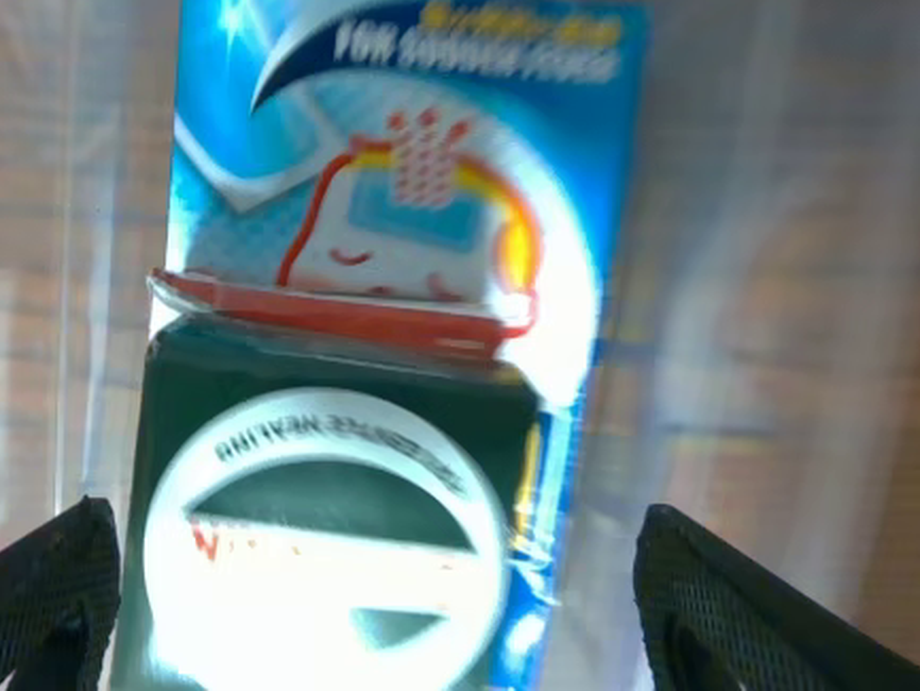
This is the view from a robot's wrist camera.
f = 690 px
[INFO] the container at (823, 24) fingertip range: 0.19 m
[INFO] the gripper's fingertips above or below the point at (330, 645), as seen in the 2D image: above
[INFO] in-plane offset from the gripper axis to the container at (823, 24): right: 0.12 m / up: 0.06 m
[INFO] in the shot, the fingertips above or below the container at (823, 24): below
